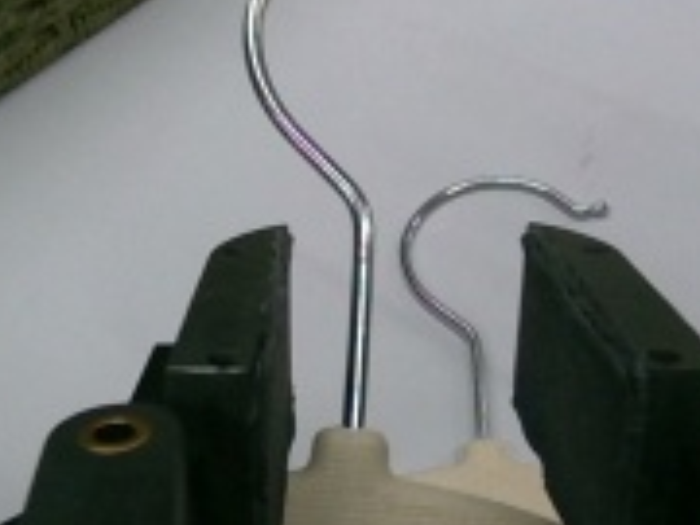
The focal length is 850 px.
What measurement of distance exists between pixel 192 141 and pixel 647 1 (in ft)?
0.48

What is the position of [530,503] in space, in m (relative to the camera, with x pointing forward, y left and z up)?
(0.167, -0.035, -0.047)

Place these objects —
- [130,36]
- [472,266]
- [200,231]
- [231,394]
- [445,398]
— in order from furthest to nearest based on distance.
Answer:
[130,36], [200,231], [472,266], [445,398], [231,394]

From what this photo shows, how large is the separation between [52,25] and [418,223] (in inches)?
5.93

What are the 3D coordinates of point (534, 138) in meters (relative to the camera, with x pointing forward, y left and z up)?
(0.233, -0.051, 0.034)

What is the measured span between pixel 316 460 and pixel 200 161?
168mm

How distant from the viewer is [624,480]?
0.08m

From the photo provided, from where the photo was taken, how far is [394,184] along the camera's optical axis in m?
0.23

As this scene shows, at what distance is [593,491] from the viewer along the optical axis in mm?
83

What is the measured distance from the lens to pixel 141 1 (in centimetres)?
30.7

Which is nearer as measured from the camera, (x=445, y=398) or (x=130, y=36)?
(x=445, y=398)

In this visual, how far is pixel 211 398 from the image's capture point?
0.07 m

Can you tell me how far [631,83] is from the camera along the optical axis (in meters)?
0.24

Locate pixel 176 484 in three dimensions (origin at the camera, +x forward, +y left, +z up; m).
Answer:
(0.064, 0.013, -0.017)

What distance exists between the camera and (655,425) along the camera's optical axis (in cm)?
7.4

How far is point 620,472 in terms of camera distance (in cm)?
7.7

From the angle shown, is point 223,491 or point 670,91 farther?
point 670,91

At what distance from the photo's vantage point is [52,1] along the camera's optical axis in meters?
0.28

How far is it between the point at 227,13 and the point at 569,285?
0.757 ft

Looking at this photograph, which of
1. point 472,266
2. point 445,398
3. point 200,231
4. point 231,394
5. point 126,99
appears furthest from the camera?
point 126,99

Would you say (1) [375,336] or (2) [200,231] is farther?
(2) [200,231]

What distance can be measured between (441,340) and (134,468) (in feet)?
0.45
